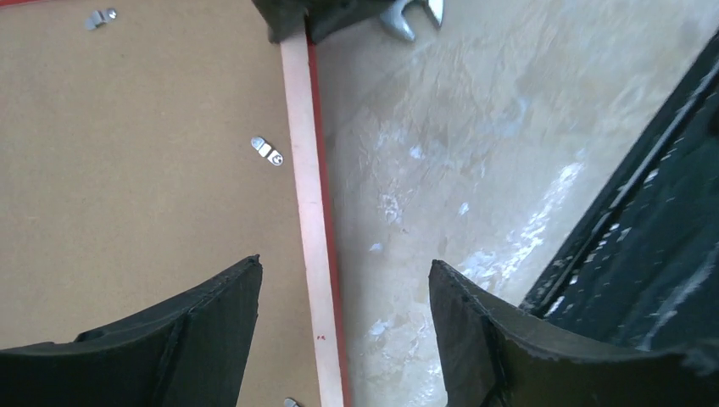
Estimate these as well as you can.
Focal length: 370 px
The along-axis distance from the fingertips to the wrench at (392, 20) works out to 19.1 cm.
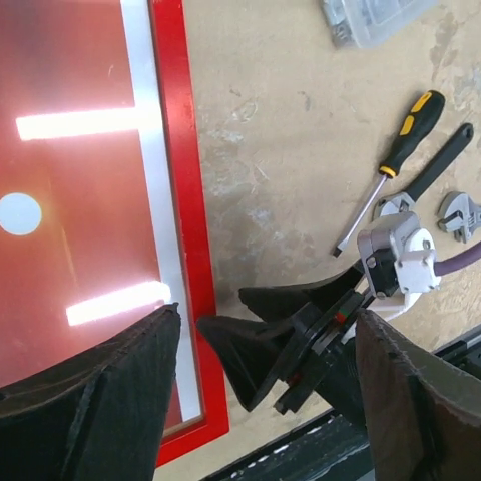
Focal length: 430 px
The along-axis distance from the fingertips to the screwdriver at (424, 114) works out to 30.2 cm.
